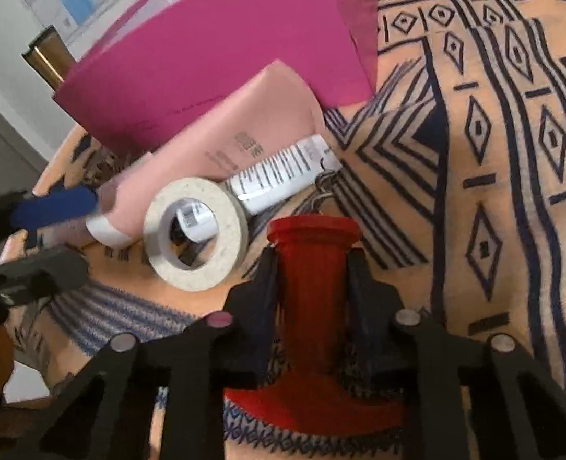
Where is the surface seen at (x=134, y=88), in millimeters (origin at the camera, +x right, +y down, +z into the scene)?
(-115, -101, 207)

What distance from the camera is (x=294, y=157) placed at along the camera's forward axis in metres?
0.169

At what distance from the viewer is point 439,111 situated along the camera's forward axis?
0.146 meters

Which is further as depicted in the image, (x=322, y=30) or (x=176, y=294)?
(x=176, y=294)

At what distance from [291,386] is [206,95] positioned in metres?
0.185

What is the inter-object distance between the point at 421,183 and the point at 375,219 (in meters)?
0.027

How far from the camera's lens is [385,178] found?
14.5 cm

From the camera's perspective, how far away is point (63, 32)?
1.741 feet

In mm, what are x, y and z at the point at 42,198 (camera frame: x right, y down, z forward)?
(-137, -11, 145)

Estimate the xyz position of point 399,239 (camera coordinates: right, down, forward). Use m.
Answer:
(0.048, 0.005, 0.128)

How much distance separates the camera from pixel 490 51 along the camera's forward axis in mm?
137

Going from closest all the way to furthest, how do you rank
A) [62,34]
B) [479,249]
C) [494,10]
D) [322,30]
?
[479,249], [322,30], [494,10], [62,34]

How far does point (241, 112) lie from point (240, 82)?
4.9 centimetres

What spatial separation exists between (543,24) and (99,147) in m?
0.485

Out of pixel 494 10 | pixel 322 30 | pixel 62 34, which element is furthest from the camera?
pixel 62 34

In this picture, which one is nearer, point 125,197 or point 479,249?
point 479,249

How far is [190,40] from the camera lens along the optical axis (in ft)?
0.525

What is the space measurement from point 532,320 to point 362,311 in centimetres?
6.3

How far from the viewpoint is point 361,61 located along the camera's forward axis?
6.05 inches

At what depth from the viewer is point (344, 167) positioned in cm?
16.2

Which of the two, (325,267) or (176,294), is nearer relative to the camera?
(325,267)

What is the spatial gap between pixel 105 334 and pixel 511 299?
22.6 centimetres

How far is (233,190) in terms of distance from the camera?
0.167m
